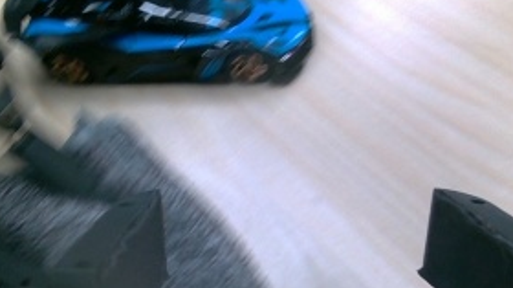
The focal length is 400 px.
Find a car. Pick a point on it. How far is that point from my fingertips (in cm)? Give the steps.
Where the fingertips would meet: at (292, 215), depth ≈ 11.2 cm
Car: at (114, 26), depth ≈ 18.8 cm
Forward = object depth - fingertip depth = 18.8 - 11.2 = 7.6 cm
Right of the fingertips ≈ -7.9 cm
Down from the fingertips ≈ -8.5 cm
Distance = sqrt(forward^2 + right^2 + down^2) = sqrt(7.6^2 + (-7.9)^2 + (-8.5)^2) = 13.9 cm
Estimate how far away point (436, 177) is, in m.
0.174
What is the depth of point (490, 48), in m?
0.211
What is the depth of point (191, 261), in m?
0.136
